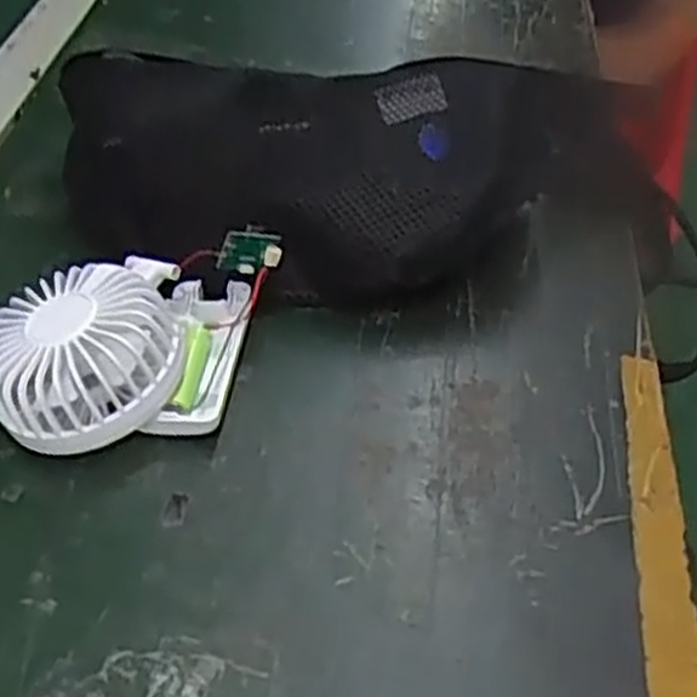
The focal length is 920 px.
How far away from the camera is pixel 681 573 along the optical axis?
0.38 meters

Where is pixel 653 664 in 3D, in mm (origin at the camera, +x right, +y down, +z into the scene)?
(116, 120, 353)

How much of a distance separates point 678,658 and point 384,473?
14.0 cm

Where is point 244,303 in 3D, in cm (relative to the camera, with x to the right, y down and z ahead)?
(-5.3, -2.3, 47.1)

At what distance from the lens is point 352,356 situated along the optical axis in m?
0.47

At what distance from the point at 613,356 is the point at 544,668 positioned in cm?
17.3

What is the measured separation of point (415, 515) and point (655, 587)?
102 millimetres

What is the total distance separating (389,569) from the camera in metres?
0.38

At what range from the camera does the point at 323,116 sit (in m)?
0.49

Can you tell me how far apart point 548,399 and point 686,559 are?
0.10 metres

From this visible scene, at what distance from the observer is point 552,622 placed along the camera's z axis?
36.6 cm

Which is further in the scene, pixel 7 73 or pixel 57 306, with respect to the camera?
pixel 7 73

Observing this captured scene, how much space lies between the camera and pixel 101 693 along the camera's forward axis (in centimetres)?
34.6

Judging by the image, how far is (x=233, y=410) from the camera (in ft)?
1.44

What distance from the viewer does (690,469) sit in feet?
4.22

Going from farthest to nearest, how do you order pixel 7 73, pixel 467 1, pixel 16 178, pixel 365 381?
pixel 467 1
pixel 7 73
pixel 16 178
pixel 365 381

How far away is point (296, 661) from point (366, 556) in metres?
0.05

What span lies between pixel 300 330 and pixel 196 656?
18.2cm

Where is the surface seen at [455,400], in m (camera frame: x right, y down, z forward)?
(0.051, 0.025, 0.443)

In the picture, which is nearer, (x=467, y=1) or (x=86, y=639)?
(x=86, y=639)

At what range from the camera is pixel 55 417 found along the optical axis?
1.293 feet

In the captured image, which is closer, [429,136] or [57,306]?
[57,306]

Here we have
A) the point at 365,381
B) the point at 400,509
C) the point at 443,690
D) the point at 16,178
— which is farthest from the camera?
the point at 16,178
